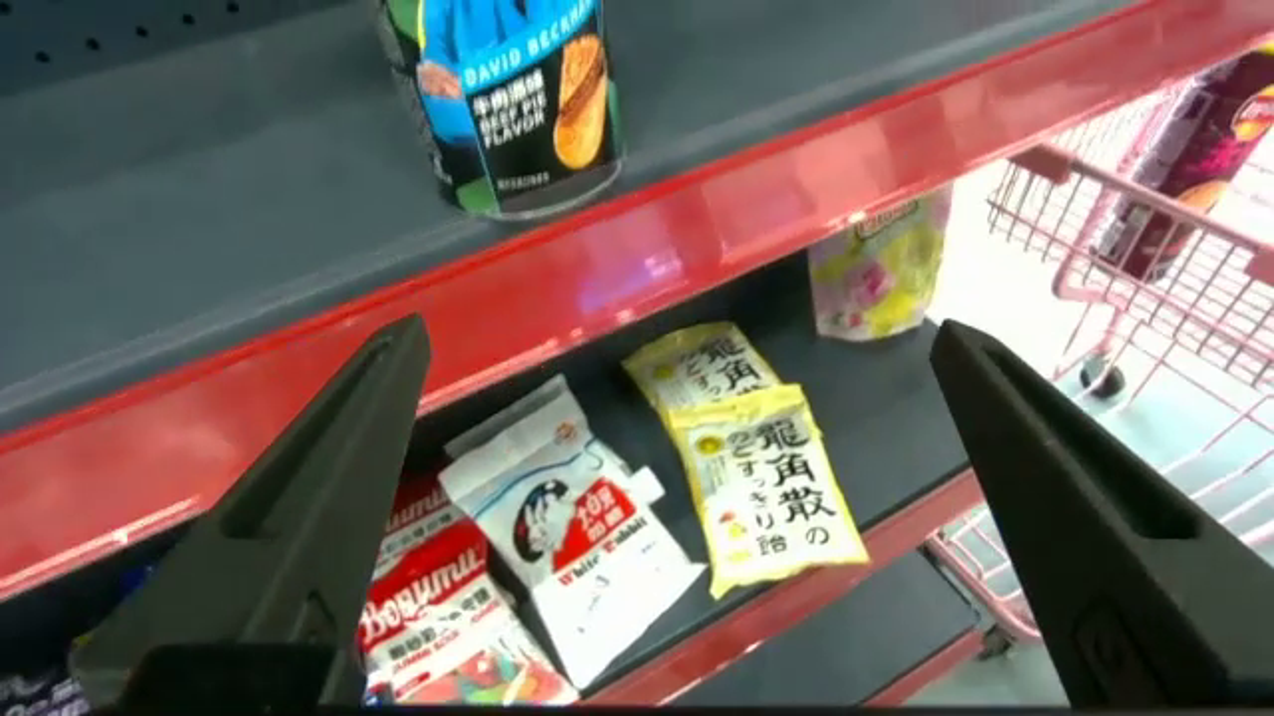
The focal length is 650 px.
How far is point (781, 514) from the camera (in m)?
0.552
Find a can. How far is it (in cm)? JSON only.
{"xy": [498, 60], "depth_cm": 17.3}
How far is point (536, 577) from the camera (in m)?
0.523
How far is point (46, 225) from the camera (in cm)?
24.2
